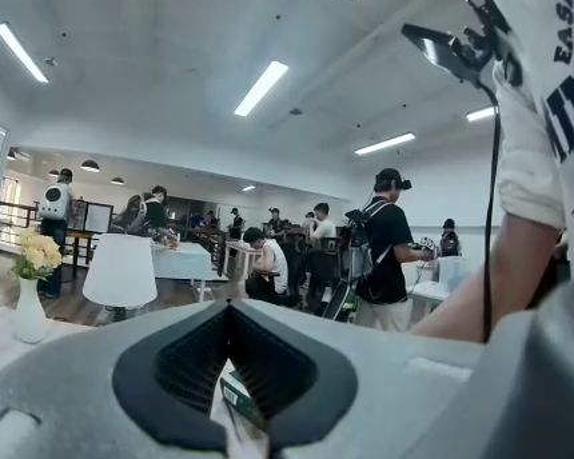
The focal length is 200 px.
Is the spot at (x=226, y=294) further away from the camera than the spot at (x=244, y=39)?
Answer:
Yes
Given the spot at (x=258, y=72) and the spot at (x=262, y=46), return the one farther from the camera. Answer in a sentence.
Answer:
The spot at (x=258, y=72) sits farther back.
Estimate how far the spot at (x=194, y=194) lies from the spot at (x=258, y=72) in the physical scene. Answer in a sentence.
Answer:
It comes to 11.0 ft.
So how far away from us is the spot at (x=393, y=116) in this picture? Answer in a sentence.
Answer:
The spot at (x=393, y=116) sits about 11.5 ft away.
